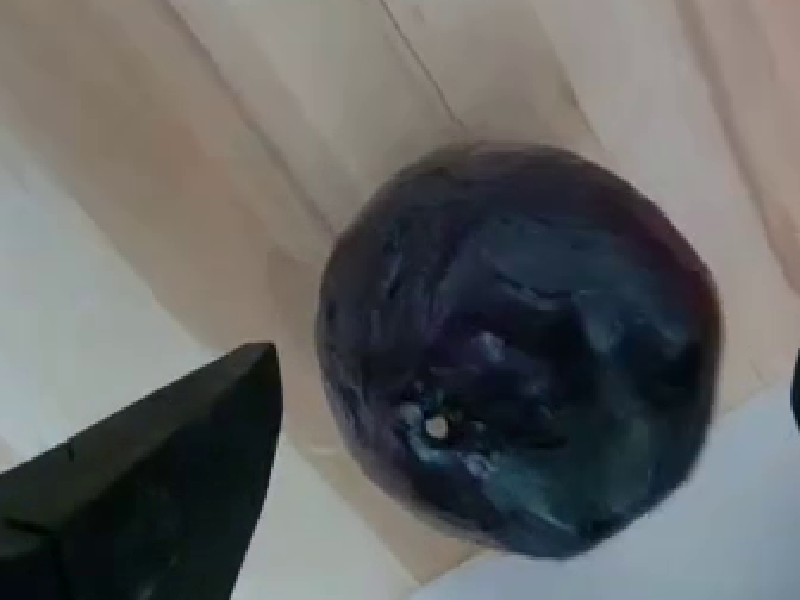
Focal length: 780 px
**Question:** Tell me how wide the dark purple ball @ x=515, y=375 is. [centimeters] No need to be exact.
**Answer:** The dark purple ball @ x=515, y=375: about 6 cm.

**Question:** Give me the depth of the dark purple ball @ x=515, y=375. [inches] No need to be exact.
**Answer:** Close to 4 in.

